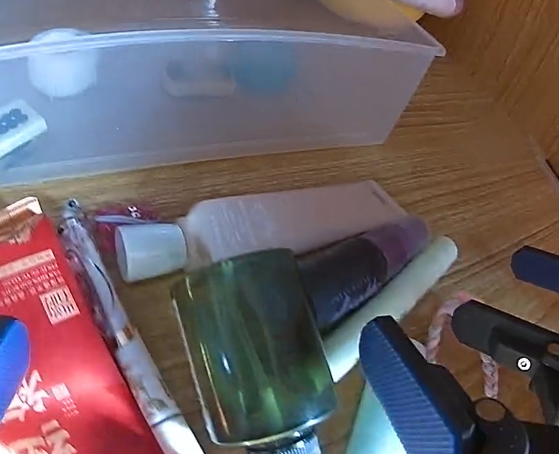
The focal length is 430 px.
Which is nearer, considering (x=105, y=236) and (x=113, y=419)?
(x=113, y=419)

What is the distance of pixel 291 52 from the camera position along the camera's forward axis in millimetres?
166

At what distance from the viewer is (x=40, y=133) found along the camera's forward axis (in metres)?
0.148

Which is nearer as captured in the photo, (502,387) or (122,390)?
(122,390)

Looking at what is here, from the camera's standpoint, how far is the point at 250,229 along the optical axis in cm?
17.3

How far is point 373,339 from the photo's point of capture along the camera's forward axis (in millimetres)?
106

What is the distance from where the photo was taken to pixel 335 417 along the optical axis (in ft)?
0.487

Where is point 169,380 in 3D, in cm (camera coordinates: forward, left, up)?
(13.9, 3.7, -5.5)

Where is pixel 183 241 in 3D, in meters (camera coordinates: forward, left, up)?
(0.155, 0.035, -0.005)

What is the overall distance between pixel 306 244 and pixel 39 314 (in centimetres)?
10.9

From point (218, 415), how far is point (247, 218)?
0.087 metres

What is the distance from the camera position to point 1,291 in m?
0.115

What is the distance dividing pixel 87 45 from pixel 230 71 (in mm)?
60

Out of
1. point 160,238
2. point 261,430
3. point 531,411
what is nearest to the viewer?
point 261,430

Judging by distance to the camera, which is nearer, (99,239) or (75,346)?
(75,346)

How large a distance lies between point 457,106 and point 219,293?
293 mm

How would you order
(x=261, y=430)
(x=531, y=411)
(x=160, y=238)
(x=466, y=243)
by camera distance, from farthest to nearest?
(x=466, y=243)
(x=531, y=411)
(x=160, y=238)
(x=261, y=430)

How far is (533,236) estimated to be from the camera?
25.1 centimetres

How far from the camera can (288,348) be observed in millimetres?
117

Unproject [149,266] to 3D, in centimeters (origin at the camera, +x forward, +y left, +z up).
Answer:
(14.8, 4.6, -1.5)

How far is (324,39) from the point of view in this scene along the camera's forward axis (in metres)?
0.167

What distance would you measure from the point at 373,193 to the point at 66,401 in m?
0.172

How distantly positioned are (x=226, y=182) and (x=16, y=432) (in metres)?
0.144
